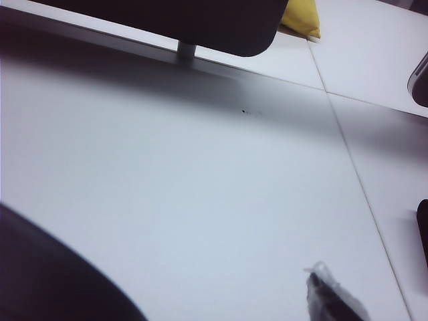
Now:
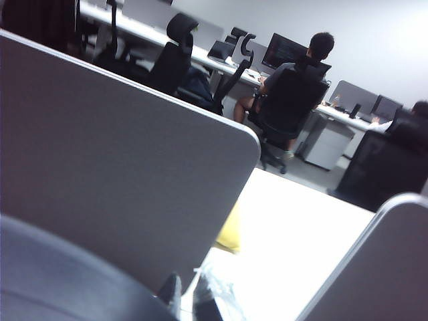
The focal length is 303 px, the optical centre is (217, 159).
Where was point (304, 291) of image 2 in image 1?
[399, 76]
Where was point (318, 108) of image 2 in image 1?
out of view
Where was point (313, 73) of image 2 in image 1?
out of view
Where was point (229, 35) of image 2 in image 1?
out of view
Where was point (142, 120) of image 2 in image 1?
out of view
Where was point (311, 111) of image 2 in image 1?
out of view
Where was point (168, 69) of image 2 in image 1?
out of view
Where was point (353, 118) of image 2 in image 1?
out of view
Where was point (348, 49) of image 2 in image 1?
out of view
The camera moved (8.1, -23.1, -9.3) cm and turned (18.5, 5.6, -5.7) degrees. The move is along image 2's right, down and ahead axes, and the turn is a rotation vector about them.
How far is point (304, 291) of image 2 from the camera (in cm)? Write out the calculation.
Match in image 1: (399, 76)
Lens distortion: small
Corrected for the turn = (399, 76) rotated by (-18.5, -5.6, 5.7) degrees = (359, 193)
Disparity in y = 193 − 291 = -98 px
Pixels from centre = 193 − 159 = 34 px
Depth = (focal length × move down − pixels from centre × move ahead) / disparity = (303 × (-23.1) − 34 × (-9.3)) / (-98) = (-6999.3 − (-316.2)) / (-98) = -6683.1 / (-98) = 68.2 cm
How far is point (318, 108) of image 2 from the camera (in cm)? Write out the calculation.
Match in image 1: out of view, so can't triangulate
Depth ≈ 355.8 cm
